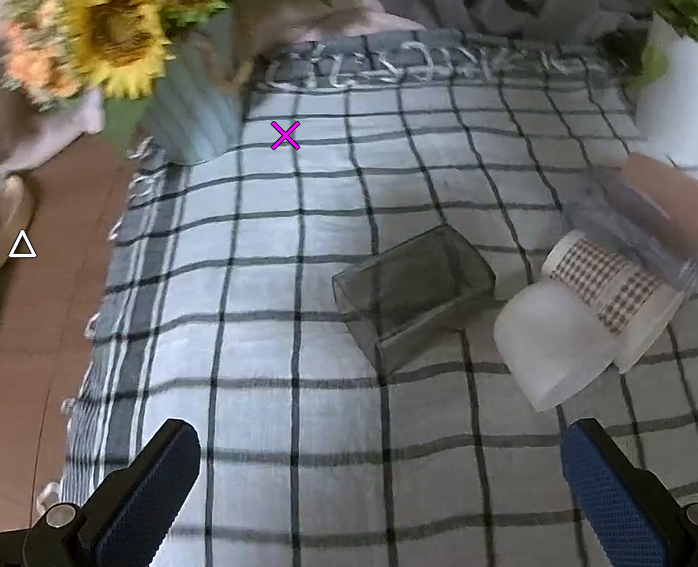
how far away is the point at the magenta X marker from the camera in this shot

about 45.4 cm

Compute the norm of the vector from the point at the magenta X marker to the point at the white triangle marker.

about 34.7 cm

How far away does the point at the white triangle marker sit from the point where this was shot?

about 42.9 cm

